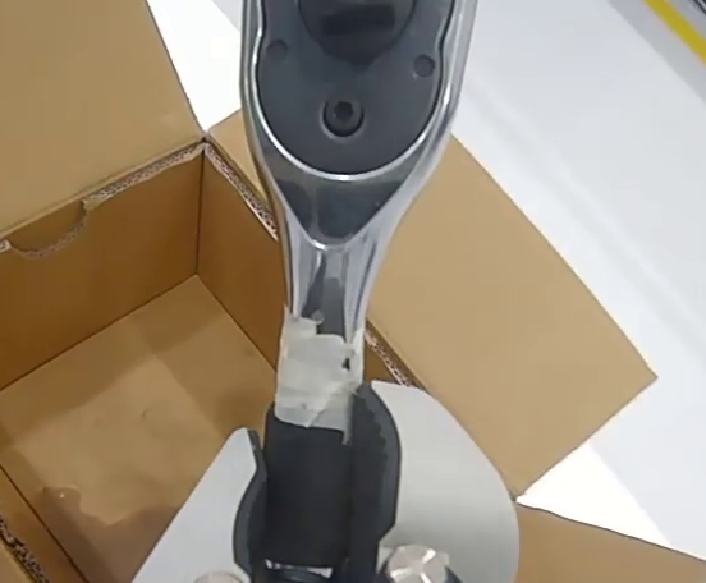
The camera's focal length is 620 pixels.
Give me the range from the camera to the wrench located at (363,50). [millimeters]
105 millimeters
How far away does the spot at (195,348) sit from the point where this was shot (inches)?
19.9 inches
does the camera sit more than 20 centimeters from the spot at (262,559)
No
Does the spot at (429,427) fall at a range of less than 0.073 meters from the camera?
No
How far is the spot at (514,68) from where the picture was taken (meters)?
1.776 meters
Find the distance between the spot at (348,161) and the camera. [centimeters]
10.6 centimeters
